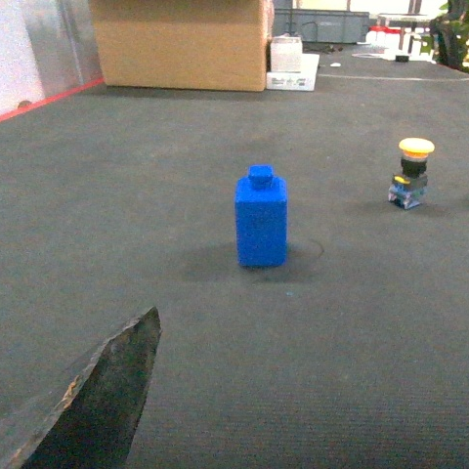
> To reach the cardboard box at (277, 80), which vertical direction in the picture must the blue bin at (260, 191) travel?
Up.
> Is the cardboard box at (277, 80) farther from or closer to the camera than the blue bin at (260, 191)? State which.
Farther.
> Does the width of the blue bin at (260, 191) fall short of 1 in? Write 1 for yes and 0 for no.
0
